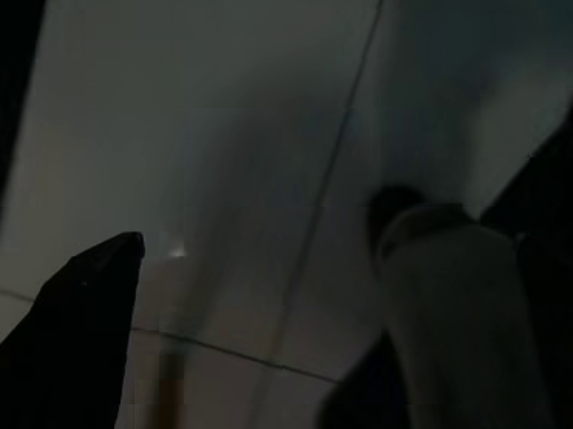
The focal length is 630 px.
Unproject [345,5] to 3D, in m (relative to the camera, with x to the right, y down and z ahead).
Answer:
(0.056, -0.200, 0.591)

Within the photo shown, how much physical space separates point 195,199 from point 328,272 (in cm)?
15.5

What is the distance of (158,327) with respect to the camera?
26.68 inches

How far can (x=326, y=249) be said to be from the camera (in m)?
0.645

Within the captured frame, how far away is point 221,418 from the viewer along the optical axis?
0.696m

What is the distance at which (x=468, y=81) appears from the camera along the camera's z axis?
60.1 centimetres

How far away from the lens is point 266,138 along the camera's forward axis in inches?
24.57

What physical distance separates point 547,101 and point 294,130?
0.248 metres

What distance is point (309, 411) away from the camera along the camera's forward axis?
2.252 feet

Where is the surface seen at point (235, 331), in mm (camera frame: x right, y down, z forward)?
(-54, 123, 674)

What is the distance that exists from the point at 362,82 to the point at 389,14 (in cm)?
6.9

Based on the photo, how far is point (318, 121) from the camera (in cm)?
61.7

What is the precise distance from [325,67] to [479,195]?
0.656 ft

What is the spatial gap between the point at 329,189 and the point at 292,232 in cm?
5.8

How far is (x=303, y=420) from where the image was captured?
0.689 m

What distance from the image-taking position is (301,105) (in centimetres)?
61.5

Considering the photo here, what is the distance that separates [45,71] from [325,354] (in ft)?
1.339

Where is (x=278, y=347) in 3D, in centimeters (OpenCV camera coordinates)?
(-0.8, 14.0, 67.1)
